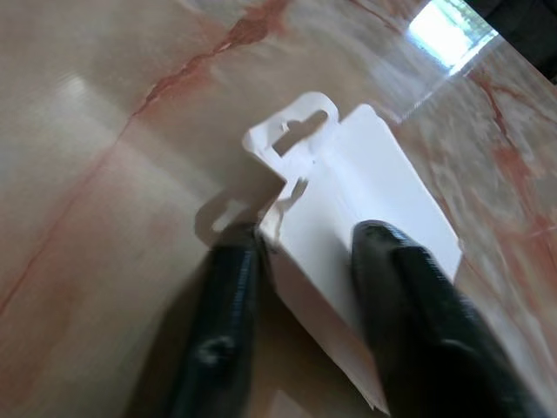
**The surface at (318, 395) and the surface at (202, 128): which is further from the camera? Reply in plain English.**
Farther: the surface at (202, 128)

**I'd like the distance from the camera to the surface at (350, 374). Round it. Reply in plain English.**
Roughly 10 cm.

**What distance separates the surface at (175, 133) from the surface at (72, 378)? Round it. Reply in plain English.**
Estimated: 8 cm.

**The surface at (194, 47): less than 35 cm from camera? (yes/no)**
yes

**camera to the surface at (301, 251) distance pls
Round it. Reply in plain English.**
About 9 cm.

